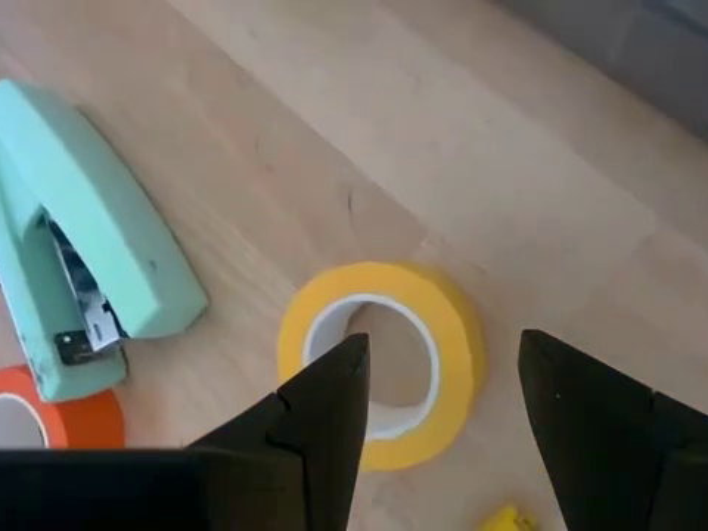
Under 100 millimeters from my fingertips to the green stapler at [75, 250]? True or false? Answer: false
